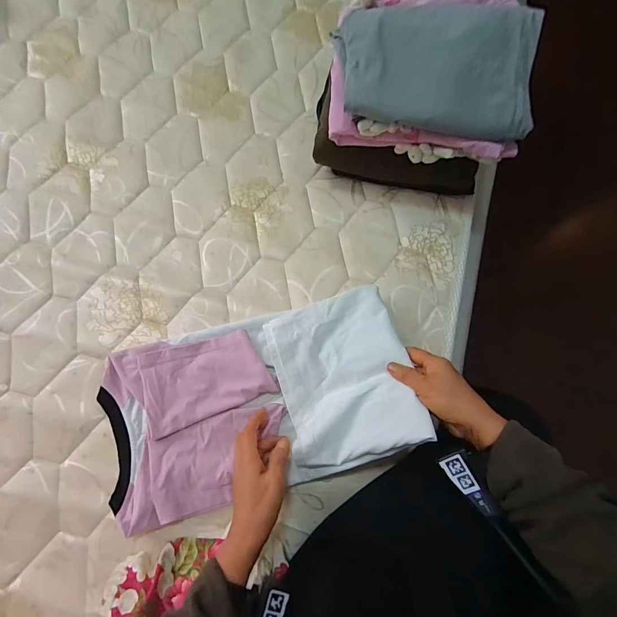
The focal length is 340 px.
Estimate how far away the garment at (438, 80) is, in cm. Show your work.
Endpoints: (335, 50), (538, 50)
Physical span: about 26.7 cm
Apparent span = 538 - 335 = 203 px
Depth = focal length * physical span / apparent span = 340 * 26.7 / 203 = 44.7 cm
